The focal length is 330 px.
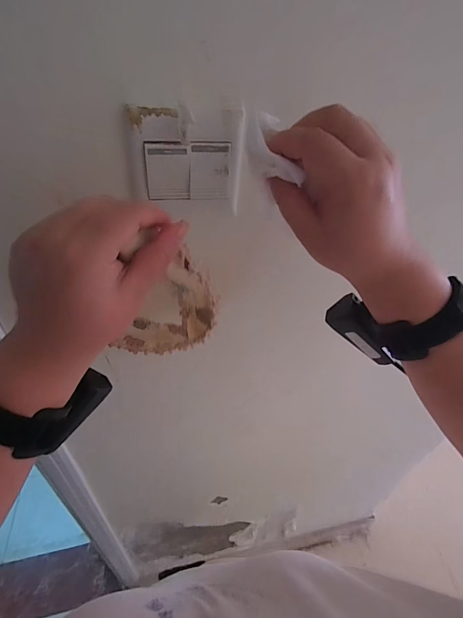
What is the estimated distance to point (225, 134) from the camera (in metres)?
0.248

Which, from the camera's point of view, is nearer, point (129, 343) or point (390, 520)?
point (129, 343)

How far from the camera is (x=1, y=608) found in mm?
1054

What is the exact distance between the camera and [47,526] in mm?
1306

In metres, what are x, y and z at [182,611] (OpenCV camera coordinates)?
(-0.033, 0.205, 0.224)

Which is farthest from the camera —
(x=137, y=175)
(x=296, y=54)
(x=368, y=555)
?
(x=368, y=555)

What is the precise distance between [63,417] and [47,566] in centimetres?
129.9

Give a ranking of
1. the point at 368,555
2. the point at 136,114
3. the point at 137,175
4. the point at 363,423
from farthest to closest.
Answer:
1. the point at 368,555
2. the point at 363,423
3. the point at 137,175
4. the point at 136,114

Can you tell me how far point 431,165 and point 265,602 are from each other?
0.723m

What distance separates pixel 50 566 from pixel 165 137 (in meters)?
1.458

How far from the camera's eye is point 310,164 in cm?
20.3

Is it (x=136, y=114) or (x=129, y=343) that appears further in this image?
(x=129, y=343)

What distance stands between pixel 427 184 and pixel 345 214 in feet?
1.892

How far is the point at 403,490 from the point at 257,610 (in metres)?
1.283

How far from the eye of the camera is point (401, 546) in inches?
48.02

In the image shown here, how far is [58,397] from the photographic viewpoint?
21.9cm

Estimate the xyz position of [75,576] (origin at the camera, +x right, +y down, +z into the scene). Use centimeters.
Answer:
(-52.9, 90.8, 112.5)

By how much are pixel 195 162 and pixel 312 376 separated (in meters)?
0.842

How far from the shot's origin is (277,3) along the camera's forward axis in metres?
0.553

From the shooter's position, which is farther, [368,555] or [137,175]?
[368,555]

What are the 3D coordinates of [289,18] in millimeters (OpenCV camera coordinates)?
(97, -491, 559)

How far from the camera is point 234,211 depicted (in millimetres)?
294

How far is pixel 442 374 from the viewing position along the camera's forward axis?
0.272 m
